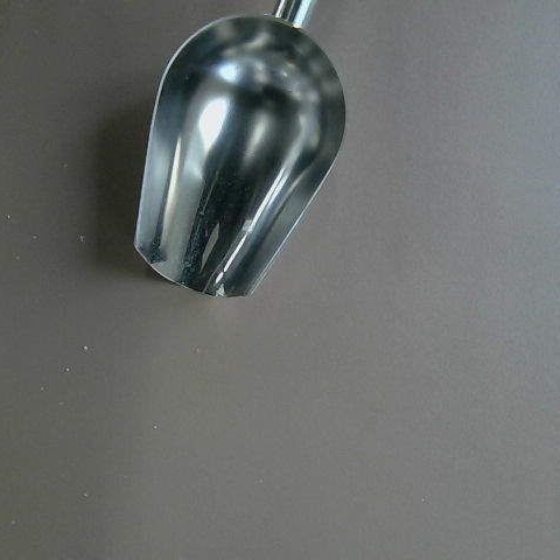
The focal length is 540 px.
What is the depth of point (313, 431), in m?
0.324
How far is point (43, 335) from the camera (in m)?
0.316
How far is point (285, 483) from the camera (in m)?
0.324
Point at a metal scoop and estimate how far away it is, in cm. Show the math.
Pixel: (246, 133)
Edge pixels: (152, 125), (333, 161)
Size in the image = √((333 − 152)² + (161 − 125)²) = 185 px
Physical size ≈ 9.6 cm
Distance = focal length × physical size ÷ size in the image = 540 × 9.6 ÷ 185 = 28.0 cm
